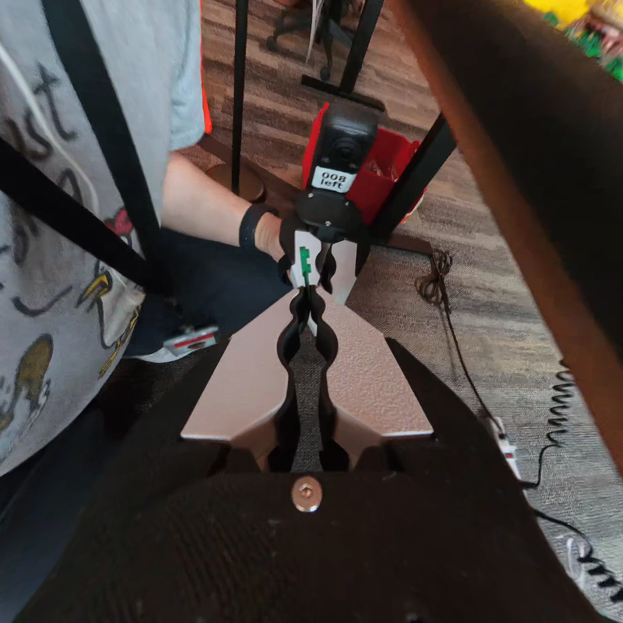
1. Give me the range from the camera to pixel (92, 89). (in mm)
139 millimeters
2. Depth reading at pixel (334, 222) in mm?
261 millimeters
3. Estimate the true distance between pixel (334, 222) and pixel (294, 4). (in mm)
3014 millimeters
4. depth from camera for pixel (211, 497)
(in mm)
50 millimeters
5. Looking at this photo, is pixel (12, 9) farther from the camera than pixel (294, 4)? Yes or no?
no
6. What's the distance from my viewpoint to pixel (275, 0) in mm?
2096 millimeters
